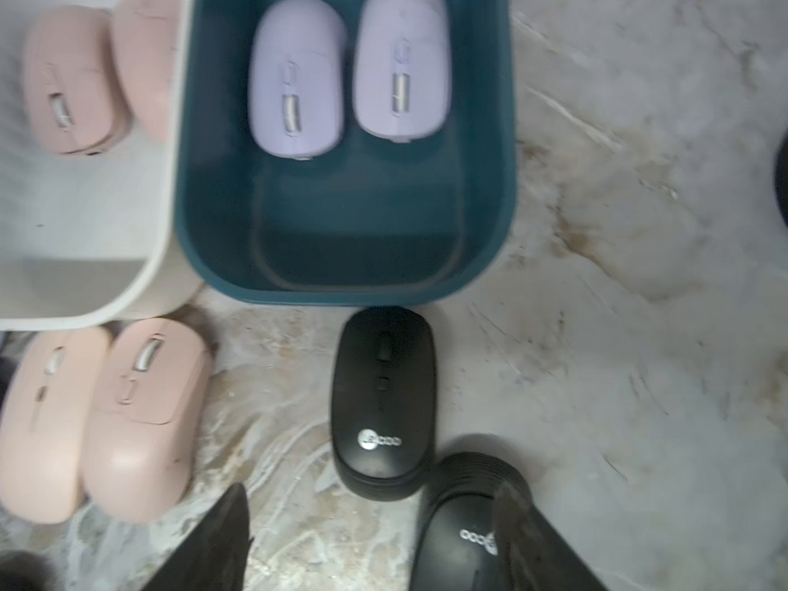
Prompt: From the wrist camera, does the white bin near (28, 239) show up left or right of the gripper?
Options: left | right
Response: left

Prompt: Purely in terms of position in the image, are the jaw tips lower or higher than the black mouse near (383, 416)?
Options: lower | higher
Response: lower

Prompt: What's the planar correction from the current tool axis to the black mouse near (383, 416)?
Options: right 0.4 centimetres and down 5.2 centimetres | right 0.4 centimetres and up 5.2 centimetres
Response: right 0.4 centimetres and down 5.2 centimetres

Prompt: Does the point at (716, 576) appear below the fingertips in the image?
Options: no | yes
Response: yes

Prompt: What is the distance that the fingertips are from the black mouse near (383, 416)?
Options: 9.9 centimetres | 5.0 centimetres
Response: 9.9 centimetres

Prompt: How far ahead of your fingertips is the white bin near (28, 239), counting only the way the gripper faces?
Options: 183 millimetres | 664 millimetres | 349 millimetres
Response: 183 millimetres

